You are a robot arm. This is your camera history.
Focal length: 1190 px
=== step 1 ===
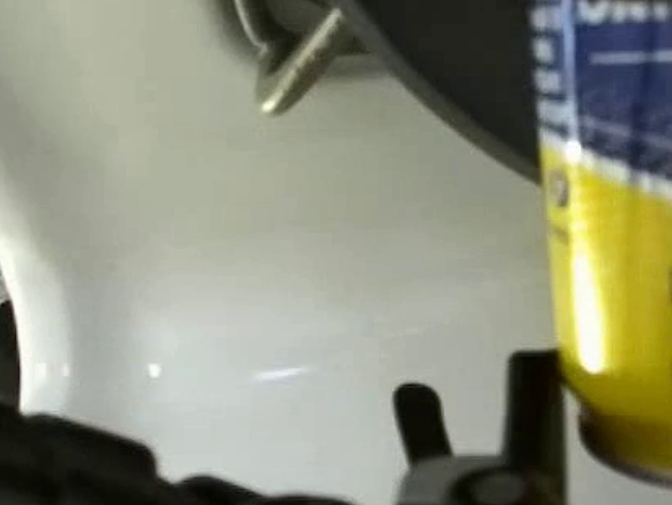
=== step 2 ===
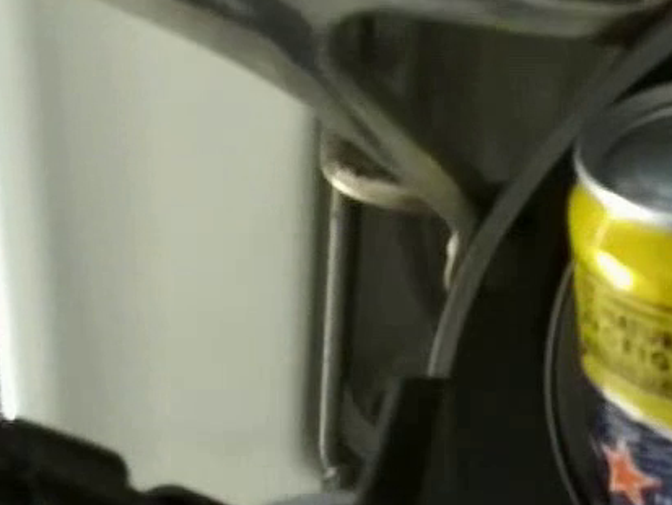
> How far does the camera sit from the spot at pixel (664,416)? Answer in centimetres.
16.3 cm
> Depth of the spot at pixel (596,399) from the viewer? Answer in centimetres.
17.7 cm
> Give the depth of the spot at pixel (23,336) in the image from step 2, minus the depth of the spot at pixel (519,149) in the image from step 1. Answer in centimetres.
9.4 cm
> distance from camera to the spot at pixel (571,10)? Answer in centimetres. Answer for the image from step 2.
16.9 cm
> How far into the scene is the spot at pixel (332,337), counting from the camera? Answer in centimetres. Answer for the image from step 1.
31.6 cm
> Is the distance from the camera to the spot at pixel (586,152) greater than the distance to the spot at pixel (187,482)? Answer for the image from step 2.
nope
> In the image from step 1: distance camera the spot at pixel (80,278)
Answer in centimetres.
31.9 cm
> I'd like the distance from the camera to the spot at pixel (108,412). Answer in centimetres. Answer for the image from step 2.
30.6 cm
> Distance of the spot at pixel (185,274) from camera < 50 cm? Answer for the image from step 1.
yep
